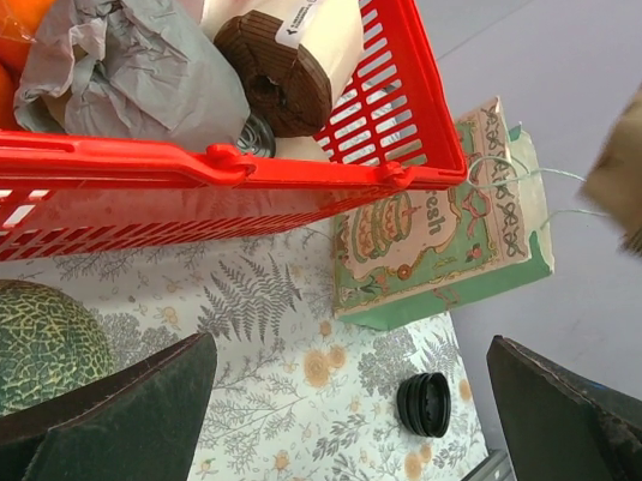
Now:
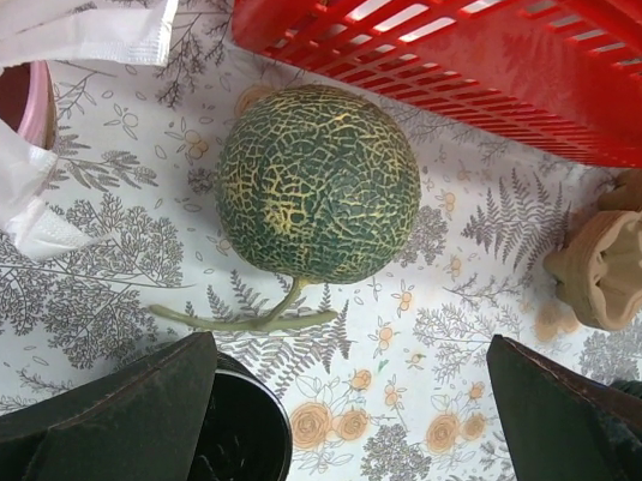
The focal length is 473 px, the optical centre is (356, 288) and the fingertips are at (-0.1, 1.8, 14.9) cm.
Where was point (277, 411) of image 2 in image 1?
out of view
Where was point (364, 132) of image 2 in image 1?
[4, 316]
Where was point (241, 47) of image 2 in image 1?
out of view
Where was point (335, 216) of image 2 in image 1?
[5, 402]
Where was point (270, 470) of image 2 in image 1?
out of view
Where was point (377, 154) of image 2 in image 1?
[28, 328]
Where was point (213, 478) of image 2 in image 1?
out of view
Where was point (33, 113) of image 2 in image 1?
out of view
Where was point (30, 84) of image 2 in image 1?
out of view
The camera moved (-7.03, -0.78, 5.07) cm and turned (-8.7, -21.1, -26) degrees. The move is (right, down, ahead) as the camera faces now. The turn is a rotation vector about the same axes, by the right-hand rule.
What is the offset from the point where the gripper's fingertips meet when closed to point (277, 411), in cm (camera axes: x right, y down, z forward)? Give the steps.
In image 1: out of view, so can't triangulate
Depth by eye ≈ 22.1 cm
Right of the camera = (x - centre x) · depth / focal length = (277 - 356) · 22.1 / 473 = -3.7 cm
Down from the camera = (y - centre y) · depth / focal length = (411 - 288) · 22.1 / 473 = 5.7 cm
Offset = (right, down, depth) - fingertips = (-3.7, 5.7, 22.1) - (-0.1, 1.8, 14.9) = (-3.6, 3.9, 7.2) cm
Would the fingertips close on that exact spot? no
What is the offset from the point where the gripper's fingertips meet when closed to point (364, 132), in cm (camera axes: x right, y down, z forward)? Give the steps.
In image 1: (4, 316)
Lens distortion: small
With the camera's turn undone = (4, 316) rotated by (8.7, 21.1, 26) degrees = (249, 148)
Parallax in x = 249 - 364 = -115 px
Pixels from centre = 249 - 356 = -107 px
Depth = (focal length · move right - pixels from centre · move ahead) / parallax = (473 · (-7.03) - (-107) · 5.07) / (-115) = (-3325.19 - (-542.49)) / (-115) = -2782.7 / (-115) = 24.2 cm
Right of the camera = (x - centre x) · depth / focal length = (364 - 356) · 24.2 / 473 = 0.4 cm
Down from the camera = (y - centre y) · depth / focal length = (132 - 288) · 24.2 / 473 = -8.0 cm
Offset = (right, down, depth) - fingertips = (0.4, -8.0, 24.2) - (-0.1, 1.8, 14.9) = (0.5, -9.8, 9.3) cm
Would the fingertips close on that exact spot? no
